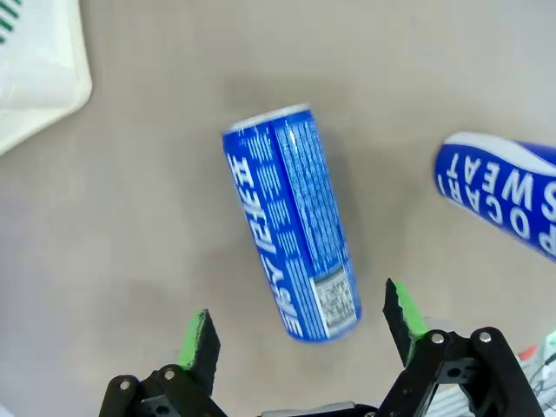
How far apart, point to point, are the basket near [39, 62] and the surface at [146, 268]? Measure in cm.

They're about 16.2 centimetres apart.

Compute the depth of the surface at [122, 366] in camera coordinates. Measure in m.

It's roughly 0.242 metres from the lens.

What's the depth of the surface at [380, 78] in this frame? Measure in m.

Depth: 0.185 metres.

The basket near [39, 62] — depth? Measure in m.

Its depth is about 0.134 metres.

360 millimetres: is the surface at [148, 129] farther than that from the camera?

nope

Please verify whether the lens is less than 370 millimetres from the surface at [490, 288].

yep

